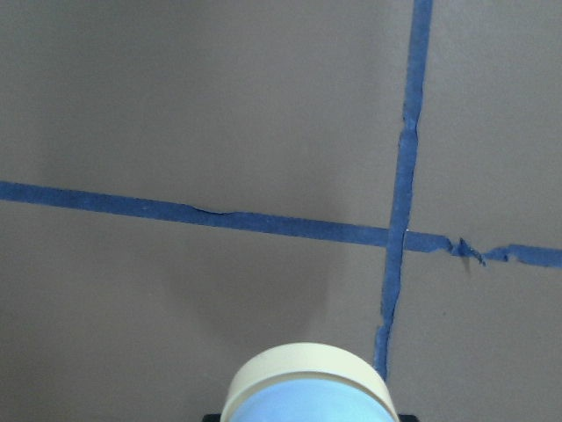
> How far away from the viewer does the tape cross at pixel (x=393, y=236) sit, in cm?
21.5
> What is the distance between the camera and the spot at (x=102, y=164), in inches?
8.6
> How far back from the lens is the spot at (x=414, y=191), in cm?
21.4
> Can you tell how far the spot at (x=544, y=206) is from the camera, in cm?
21.2
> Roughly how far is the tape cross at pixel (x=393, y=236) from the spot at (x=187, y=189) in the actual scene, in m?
0.112
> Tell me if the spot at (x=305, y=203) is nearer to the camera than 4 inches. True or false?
False.
